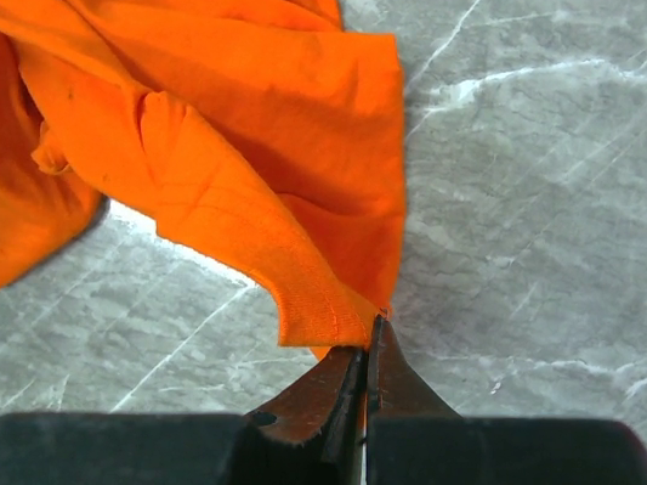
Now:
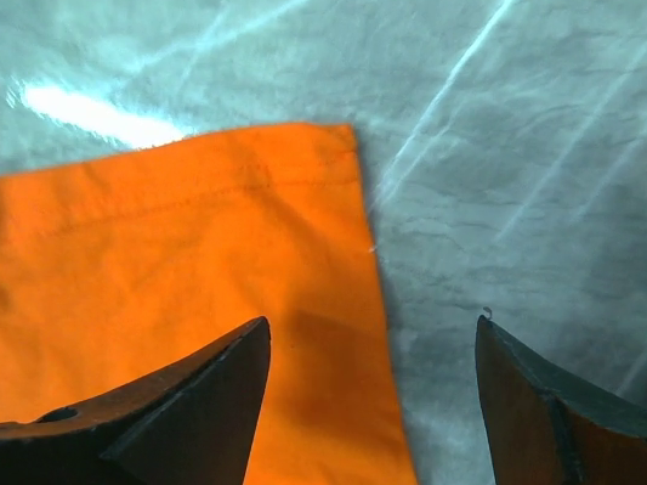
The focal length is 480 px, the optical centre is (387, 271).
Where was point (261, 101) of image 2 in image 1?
out of view
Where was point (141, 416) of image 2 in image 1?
on the gripper
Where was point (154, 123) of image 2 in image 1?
out of view
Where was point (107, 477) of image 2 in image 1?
on the gripper
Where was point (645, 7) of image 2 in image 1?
out of view
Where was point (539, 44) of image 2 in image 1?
out of view
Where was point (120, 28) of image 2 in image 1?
out of view
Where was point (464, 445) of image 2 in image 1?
out of view
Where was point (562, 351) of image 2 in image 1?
out of view
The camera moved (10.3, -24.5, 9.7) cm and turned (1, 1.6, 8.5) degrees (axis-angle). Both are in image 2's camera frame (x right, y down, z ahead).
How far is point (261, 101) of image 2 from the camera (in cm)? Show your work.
In image 1: out of view, so can't triangulate
Depth ≈ 15.4 cm
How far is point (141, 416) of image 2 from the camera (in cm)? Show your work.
In image 1: it moves with the camera, so can't triangulate
Depth ≈ 7.6 cm
